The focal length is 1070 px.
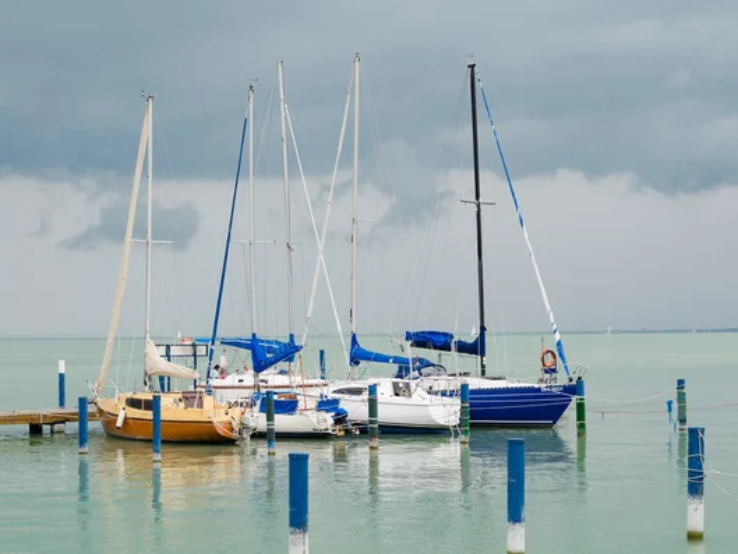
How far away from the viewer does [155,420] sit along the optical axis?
37209mm

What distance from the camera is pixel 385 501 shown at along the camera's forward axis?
99.9 ft

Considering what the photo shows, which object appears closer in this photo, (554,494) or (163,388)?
(554,494)

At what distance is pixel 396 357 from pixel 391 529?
23.2 meters

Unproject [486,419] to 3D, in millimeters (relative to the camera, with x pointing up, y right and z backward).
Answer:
(-6221, 5122, -46584)

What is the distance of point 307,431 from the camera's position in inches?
1692

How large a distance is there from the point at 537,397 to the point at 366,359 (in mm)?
7956

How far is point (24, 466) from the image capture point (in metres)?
38.4

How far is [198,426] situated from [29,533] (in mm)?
14703

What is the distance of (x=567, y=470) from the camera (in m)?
36.0

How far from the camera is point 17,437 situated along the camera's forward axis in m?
47.6

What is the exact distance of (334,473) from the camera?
35459 mm

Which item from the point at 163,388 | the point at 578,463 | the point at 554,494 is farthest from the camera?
the point at 163,388

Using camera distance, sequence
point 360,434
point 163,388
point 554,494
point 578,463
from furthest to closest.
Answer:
point 163,388 > point 360,434 > point 578,463 > point 554,494

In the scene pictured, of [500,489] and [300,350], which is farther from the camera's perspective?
[300,350]

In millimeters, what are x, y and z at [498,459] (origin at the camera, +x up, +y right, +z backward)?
(-6544, 4645, -38153)

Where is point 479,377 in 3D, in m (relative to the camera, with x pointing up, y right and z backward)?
(-4.54, 4.98, -48.18)

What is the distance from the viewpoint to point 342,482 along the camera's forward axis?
33.8m

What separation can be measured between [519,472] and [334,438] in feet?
77.3

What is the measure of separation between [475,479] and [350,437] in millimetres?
11229

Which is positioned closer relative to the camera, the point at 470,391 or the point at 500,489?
the point at 500,489

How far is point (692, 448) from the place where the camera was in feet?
73.0

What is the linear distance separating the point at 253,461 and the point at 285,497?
24.0ft
